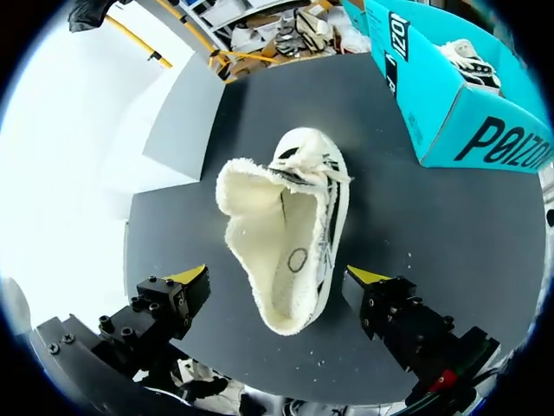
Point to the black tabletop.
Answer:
(450, 225)

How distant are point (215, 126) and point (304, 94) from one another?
20.8 centimetres

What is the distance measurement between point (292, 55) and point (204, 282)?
1751 millimetres

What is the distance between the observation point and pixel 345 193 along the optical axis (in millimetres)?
204

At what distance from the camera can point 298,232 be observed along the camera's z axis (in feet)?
0.765

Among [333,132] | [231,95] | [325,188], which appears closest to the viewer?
[325,188]

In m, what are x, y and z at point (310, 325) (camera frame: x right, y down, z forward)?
(0.045, 0.163, 0.207)

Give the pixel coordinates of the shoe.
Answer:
(290, 229)

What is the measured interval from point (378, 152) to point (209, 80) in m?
0.402

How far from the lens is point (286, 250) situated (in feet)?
0.750

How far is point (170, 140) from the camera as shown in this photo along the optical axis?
0.897ft

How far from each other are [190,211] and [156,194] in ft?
0.559

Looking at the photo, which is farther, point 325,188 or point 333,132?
point 333,132

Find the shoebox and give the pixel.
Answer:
[459, 107]

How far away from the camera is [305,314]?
6.64 inches

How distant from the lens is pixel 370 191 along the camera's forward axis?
21.8cm

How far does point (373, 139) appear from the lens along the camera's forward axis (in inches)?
9.04

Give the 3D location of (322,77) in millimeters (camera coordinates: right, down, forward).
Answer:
(91, -254, 291)

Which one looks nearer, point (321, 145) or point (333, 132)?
point (321, 145)

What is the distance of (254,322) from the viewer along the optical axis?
0.780 feet
